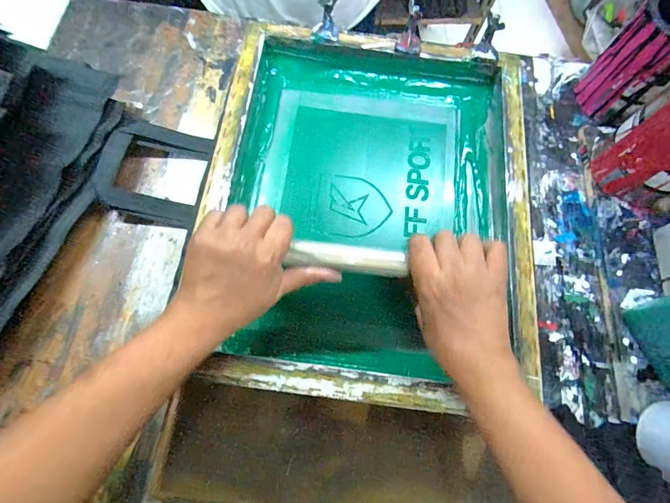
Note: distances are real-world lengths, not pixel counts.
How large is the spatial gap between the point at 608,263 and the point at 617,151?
14.4 centimetres

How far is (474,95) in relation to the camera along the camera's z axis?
56.3 cm

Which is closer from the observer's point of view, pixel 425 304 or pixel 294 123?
pixel 425 304

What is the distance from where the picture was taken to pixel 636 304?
0.457m

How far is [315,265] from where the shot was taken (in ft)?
1.178

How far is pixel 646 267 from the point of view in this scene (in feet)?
1.559

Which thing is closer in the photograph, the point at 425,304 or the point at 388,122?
the point at 425,304

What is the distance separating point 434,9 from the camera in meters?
1.083

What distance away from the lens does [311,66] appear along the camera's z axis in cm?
53.4

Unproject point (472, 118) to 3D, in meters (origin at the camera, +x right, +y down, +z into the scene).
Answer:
(0.204, -0.197, 0.554)

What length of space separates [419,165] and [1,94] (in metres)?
0.504

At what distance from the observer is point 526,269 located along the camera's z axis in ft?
1.447

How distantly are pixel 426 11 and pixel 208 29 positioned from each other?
76.8 cm

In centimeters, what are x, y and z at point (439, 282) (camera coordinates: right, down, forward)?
(9.3, 2.7, 33.3)

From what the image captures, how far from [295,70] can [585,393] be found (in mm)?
556

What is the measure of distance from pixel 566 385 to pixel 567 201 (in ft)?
0.813

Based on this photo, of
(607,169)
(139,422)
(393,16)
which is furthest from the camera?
(393,16)

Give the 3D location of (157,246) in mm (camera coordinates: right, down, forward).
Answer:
(-224, -7, 467)

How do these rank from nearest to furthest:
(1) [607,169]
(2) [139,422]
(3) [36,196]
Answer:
(2) [139,422]
(3) [36,196]
(1) [607,169]

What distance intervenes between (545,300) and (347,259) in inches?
11.15

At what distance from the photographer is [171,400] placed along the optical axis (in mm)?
407

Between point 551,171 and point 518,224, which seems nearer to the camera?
point 518,224

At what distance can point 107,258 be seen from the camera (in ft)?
1.510
